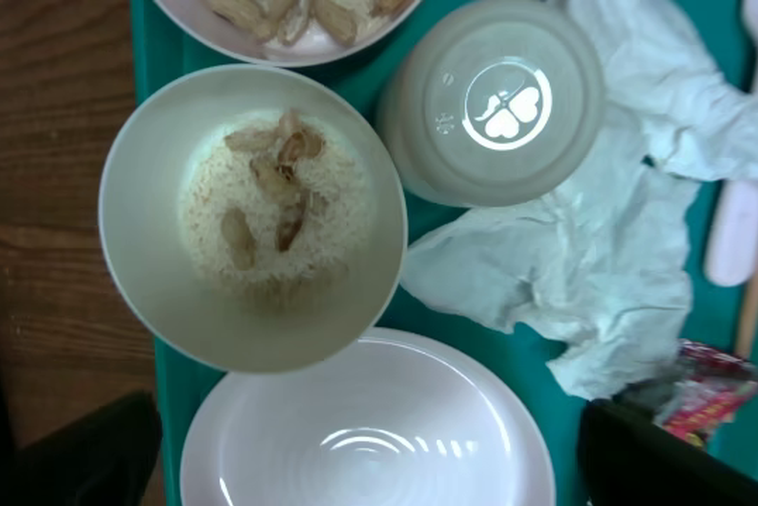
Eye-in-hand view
Which is the farther of the white napkin at column 561, row 262 and the teal tray at column 169, row 55 from the gripper's fingertips?
The teal tray
If the white napkin at column 561, row 262 were picked up and set down at the white bowl at column 238, row 340, which way would it have moved across the image: left or right?
Left
Judging by the image, which way, down or up, should the white napkin at column 561, row 262 go to reach the white bowl at column 238, row 340?
Down
